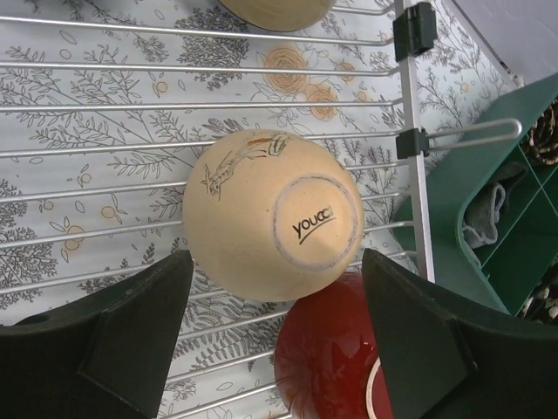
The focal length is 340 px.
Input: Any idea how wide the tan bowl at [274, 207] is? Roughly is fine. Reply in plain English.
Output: Best guess: 10 centimetres.
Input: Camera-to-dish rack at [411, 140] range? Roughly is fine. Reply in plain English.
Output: I'd estimate 24 centimetres.
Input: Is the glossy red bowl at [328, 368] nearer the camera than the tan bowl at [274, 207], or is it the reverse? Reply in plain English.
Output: That's the tan bowl.
